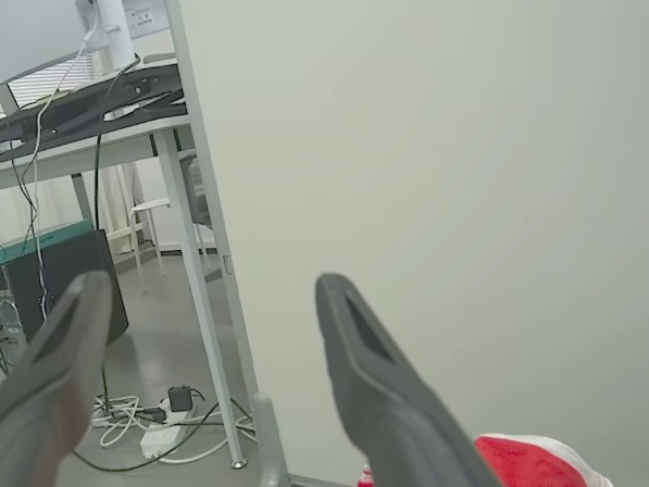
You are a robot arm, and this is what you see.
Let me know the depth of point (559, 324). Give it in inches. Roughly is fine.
30 inches
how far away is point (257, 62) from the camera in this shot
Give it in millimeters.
829 millimeters
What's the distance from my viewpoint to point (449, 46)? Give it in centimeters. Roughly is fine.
72 centimeters
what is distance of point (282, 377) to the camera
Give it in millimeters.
1003 millimeters
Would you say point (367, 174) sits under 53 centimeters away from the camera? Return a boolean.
false
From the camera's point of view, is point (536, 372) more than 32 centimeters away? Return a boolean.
true
